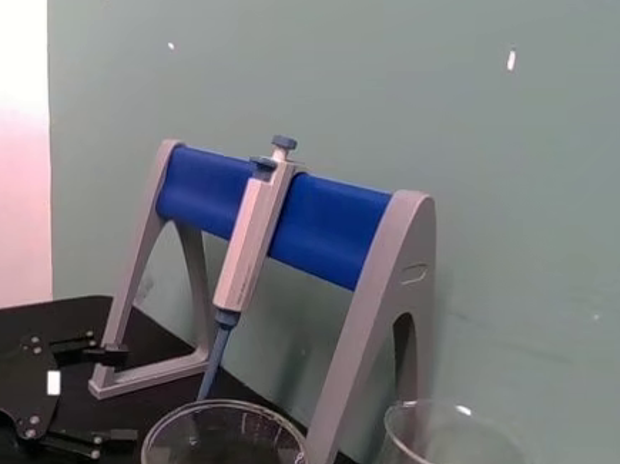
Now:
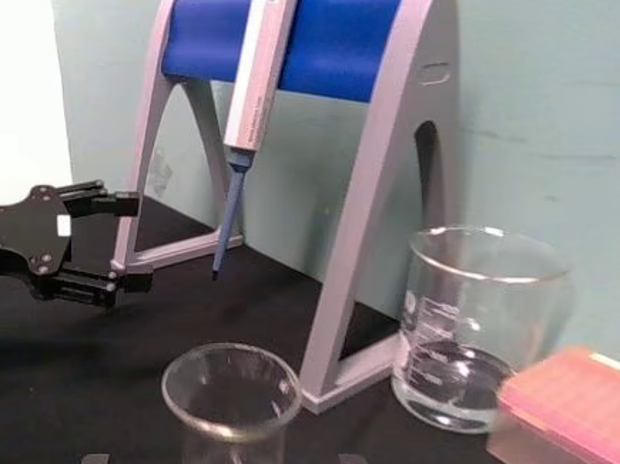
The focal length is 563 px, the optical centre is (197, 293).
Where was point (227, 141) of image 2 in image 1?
[216, 300]
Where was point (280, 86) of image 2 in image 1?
[269, 254]
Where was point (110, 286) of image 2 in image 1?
[95, 453]
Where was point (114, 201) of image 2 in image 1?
[103, 353]
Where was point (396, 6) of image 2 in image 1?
[382, 212]
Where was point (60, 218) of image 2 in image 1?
[50, 374]
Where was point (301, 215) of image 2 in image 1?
[278, 351]
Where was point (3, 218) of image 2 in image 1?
out of view
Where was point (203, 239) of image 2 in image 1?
[181, 362]
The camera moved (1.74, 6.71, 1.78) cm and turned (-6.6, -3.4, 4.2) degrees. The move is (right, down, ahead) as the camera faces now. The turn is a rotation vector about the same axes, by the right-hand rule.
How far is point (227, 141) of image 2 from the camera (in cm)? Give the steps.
Match in image 1: (216, 300)
Lens distortion: small
Corrected for the turn = (216, 300) rotated by (6.6, 3.4, -4.2) degrees = (248, 232)
Shift in y = 232 - 141 = 91 px
Pixels from centre = 232 - 293 = -61 px
Depth = (focal length × move down - pixels from centre × move ahead) / shift = (563 × 6.71 - (-61) × 1.78) / 91 = (3777.73 - (-108.58)) / 91 = 3886.31 / 91 = 42.7 cm
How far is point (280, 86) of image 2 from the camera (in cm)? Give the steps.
Match in image 1: (269, 254)
Lens distortion: small
Corrected for the turn = (269, 254) rotated by (6.6, 3.4, -4.2) degrees = (299, 181)
Shift in y = 181 - 86 = 95 px
Pixels from centre = 181 - 293 = -112 px
Depth = (focal length × move down - pixels from centre × move ahead) / shift = (563 × 6.71 - (-112) × 1.78) / 95 = (3777.73 - (-199.36)) / 95 = 3977.09 / 95 = 41.9 cm
